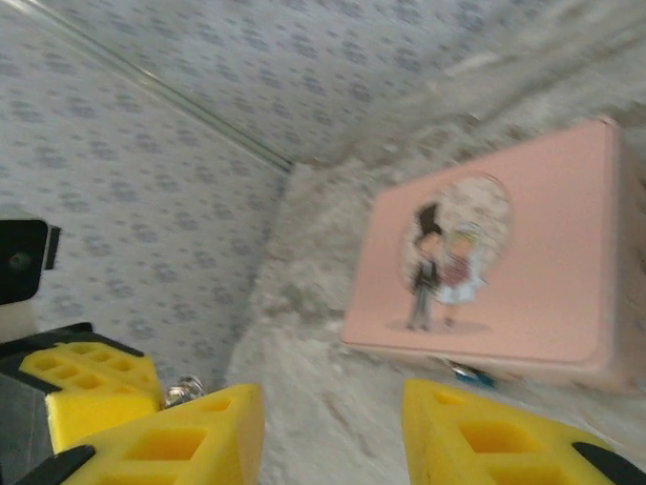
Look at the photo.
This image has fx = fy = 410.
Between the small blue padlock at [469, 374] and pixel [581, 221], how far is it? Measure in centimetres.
14.5 centimetres
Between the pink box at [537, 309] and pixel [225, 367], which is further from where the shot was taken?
pixel [225, 367]
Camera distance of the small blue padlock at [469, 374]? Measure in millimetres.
328 millimetres
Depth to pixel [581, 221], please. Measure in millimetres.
263 millimetres
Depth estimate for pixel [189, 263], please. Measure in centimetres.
85.0 centimetres
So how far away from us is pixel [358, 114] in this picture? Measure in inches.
31.6 inches
